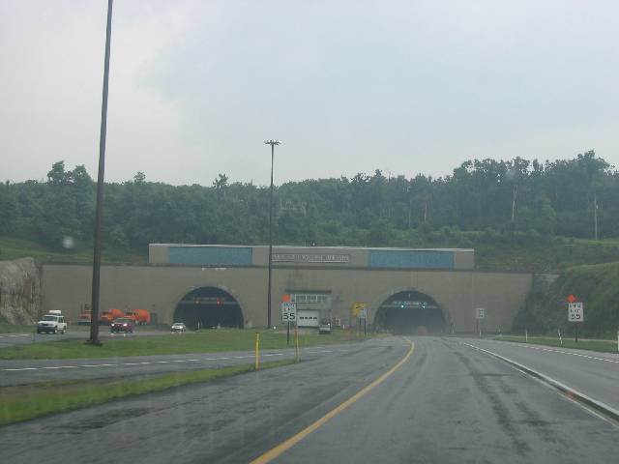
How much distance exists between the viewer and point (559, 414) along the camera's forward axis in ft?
44.5

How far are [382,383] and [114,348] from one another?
58.2 feet

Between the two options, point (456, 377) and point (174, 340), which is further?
point (174, 340)

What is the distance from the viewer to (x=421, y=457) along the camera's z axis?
9.34 meters

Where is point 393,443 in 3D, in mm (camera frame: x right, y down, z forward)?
(1131, 2857, 10305)

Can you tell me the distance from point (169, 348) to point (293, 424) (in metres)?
27.5

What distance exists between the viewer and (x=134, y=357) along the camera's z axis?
31516 millimetres

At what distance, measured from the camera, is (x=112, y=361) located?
93.1 ft

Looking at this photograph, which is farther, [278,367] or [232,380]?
[278,367]

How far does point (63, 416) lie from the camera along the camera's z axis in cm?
1287

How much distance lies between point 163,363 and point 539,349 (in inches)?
1043

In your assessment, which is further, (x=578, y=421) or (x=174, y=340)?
(x=174, y=340)

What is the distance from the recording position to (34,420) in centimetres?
1227

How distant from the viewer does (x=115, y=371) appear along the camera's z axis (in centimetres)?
2269

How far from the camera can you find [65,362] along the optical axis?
86.4 ft

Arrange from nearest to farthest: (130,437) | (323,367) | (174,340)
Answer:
(130,437) → (323,367) → (174,340)

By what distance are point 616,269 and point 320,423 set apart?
243ft

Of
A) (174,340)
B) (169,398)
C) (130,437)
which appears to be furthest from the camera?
(174,340)

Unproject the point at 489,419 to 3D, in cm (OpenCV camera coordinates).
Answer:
(303, 314, 1280)

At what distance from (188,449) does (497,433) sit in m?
4.57

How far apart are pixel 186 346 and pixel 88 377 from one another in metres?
20.6

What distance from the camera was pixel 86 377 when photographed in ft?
66.5

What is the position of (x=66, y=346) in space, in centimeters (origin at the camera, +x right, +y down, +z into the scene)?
(-1014, 478, 3177)
